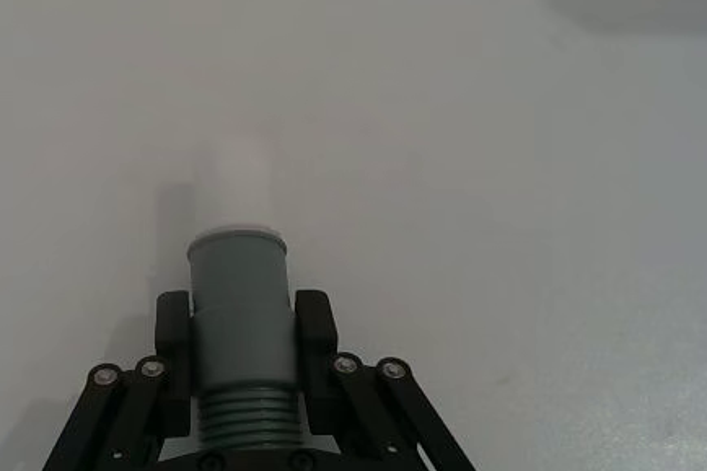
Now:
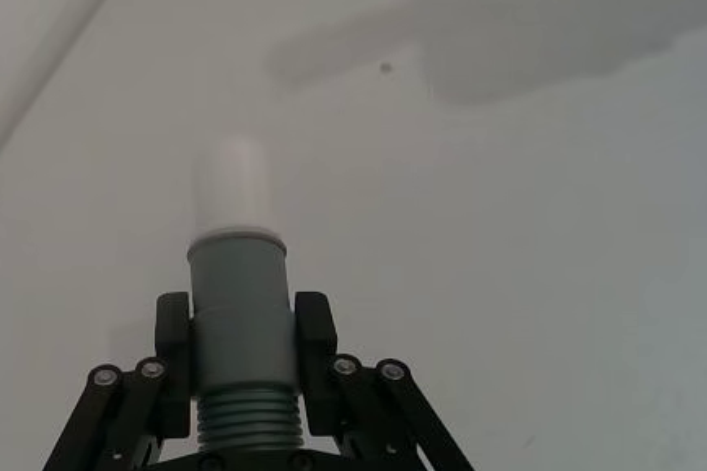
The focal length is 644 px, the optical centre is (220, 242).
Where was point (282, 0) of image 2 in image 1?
out of view
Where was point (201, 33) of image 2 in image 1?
out of view
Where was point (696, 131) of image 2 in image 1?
out of view
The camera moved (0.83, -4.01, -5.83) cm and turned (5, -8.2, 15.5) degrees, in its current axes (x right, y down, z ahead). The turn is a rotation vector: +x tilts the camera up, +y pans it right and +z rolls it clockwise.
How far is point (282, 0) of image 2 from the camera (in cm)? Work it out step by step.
Same point in image 1: out of view, so can't triangulate
Depth by eye ≈ 29.5 cm
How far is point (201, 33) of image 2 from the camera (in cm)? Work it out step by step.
Same point in image 1: out of view, so can't triangulate
Depth by eye ≈ 29.0 cm
